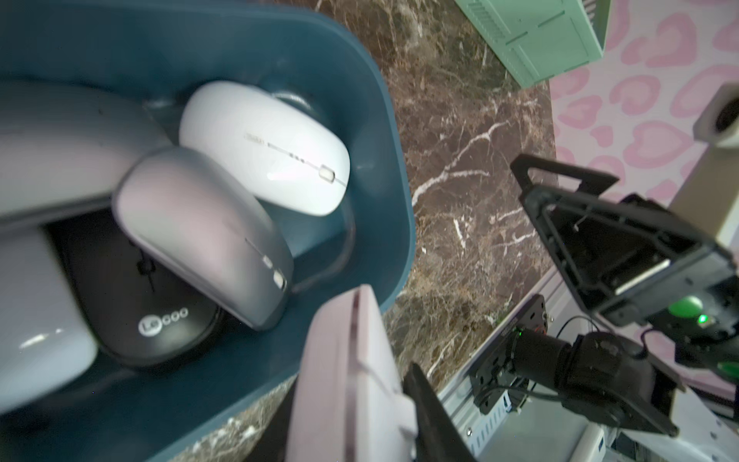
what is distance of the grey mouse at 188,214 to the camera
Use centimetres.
12.0 centimetres
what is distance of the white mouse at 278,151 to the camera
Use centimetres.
15.6 centimetres
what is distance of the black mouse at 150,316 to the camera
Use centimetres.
12.8 centimetres
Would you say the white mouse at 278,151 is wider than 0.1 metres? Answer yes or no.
No
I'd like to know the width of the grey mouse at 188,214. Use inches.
2.1 inches
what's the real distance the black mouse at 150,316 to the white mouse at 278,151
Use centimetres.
10.4 centimetres
